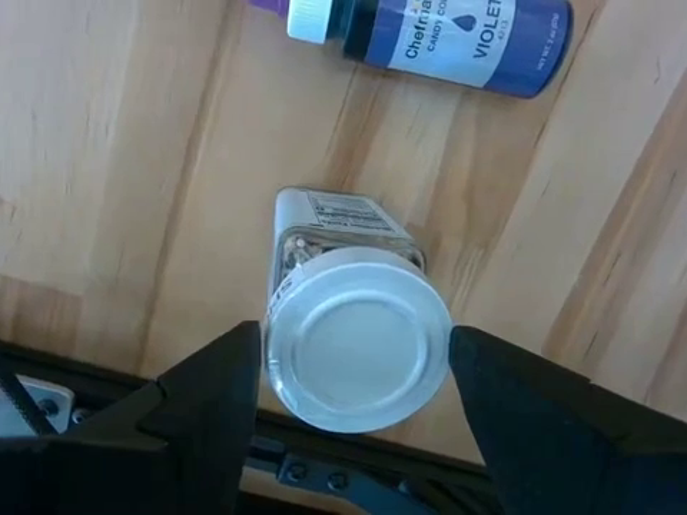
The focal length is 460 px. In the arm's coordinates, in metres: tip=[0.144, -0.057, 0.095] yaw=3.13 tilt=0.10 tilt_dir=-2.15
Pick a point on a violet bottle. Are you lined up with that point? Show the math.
Violet bottle: pixel (448, 30)
Spot straight below the gripper: (359, 343)
Gap right in the image ≈ 0.032 m
Gap up in the image ≈ 0.077 m
Image right, in the arm's axes = (cos(yaw), sin(yaw)) = (cos(3.13), sin(3.13)) = (-1.000, 0.012)
Image up, in the arm's axes = (-sin(yaw), cos(yaw)) = (-0.012, -1.000)
Move = gap right × image right + gap up × image up = 0.032 × (-1.000, 0.012) + 0.077 × (-0.012, -1.000) = (-0.033, -0.077) m
Target = tip + move = (0.144, -0.057) + (-0.033, -0.077) = (0.111, -0.134) m
Distance to move = √((-0.033)² + (-0.077)²) = 0.084 m
Lined up (within 0.02 m)? 0.084 ≥ 0.02, so no
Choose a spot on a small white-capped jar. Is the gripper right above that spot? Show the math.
Small white-capped jar: pixel (348, 322)
Spot straight below the gripper: (359, 343)
Gap right in the image ≈ -0.003 m
Gap up in the image ≈ 0.008 m
Image right, in the arm's axes = (cos(yaw), sin(yaw)) = (cos(3.13), sin(3.13)) = (-1.000, 0.012)
Image up, in the arm's axes = (-sin(yaw), cos(yaw)) = (-0.012, -1.000)
Move = gap right × image right + gap up × image up = -0.003 × (-1.000, 0.012) + 0.008 × (-0.012, -1.000) = (0.003, -0.008) m
Target = tip + move = (0.144, -0.057) + (0.003, -0.008) = (0.147, -0.065) m
Distance to move = √(0.003² + (-0.008)²) = 0.009 m
Lined up (within 0.02 m)? 0.009 < 0.02, so yes
